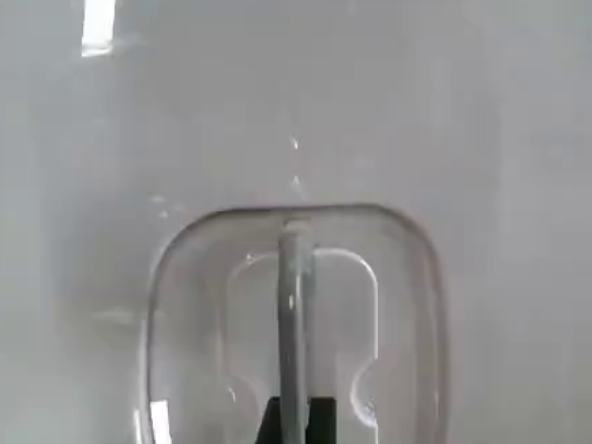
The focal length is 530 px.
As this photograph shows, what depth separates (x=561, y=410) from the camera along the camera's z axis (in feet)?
0.65

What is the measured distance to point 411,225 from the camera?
18.3cm

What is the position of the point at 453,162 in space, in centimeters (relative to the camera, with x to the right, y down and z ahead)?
(5.5, -2.1, 18.1)

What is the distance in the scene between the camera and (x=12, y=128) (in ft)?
0.51

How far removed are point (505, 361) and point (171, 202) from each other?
0.13m

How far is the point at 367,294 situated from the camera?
186 millimetres

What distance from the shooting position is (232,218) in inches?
6.85

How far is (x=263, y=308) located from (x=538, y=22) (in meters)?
0.14

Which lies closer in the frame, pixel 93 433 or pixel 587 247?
pixel 93 433

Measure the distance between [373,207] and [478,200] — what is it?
0.04m

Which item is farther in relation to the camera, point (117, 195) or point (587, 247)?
point (587, 247)

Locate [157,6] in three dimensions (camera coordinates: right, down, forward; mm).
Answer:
(-40, -64, 160)

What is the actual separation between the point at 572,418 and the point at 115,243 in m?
0.18

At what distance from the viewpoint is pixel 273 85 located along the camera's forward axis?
0.555 ft

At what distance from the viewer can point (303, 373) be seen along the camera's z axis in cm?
15.9

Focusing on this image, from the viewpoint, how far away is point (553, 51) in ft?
0.59

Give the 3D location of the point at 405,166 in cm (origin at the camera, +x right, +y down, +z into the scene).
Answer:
(3.8, -1.9, 17.9)

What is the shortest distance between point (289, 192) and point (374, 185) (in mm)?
29

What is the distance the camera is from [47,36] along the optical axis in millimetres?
155

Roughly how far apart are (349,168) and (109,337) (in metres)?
0.09
